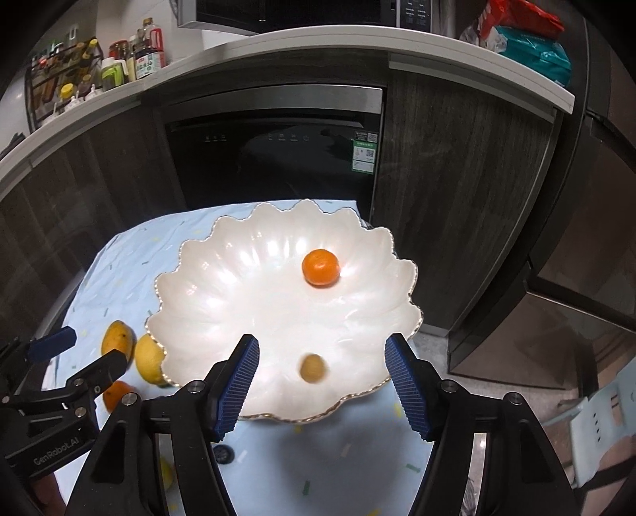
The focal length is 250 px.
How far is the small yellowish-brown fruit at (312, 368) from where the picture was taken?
22.9 centimetres
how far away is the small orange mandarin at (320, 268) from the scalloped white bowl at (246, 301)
10.1 centimetres
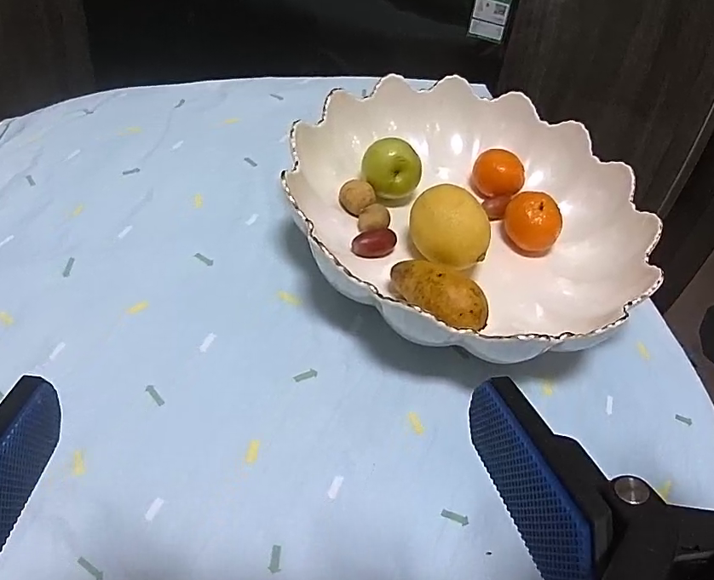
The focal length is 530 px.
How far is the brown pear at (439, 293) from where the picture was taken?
29.8 centimetres
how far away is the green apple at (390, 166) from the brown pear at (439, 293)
13.1 centimetres
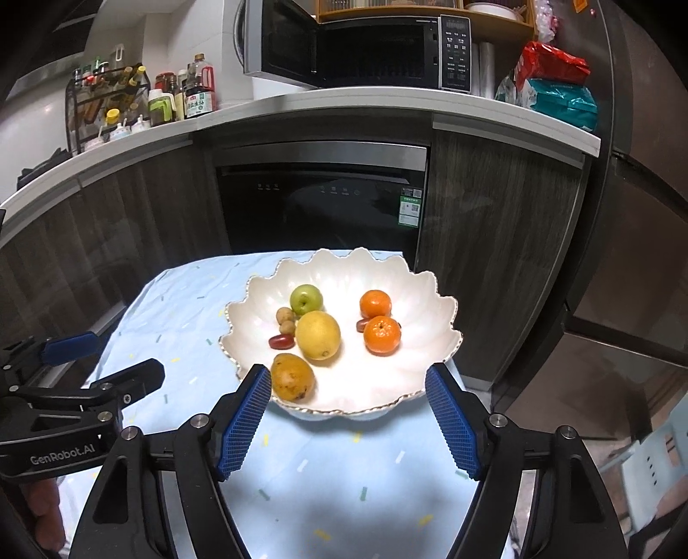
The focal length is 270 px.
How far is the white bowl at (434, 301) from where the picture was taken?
33.6 centimetres
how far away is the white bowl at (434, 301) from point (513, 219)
29.2 centimetres
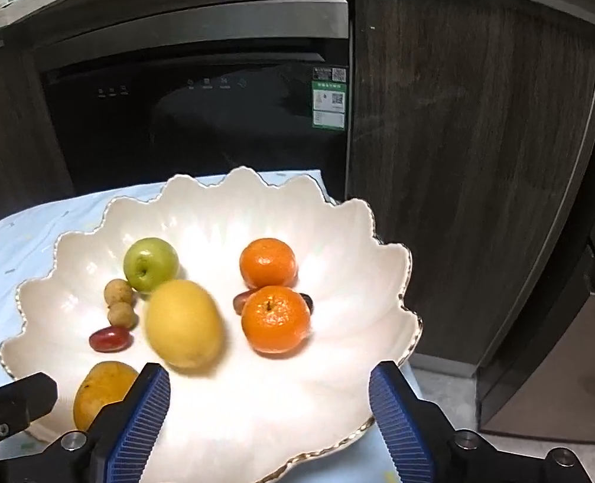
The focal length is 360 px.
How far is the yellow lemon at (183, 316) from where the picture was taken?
21.6 centimetres
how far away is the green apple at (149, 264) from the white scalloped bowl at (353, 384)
17.9 centimetres
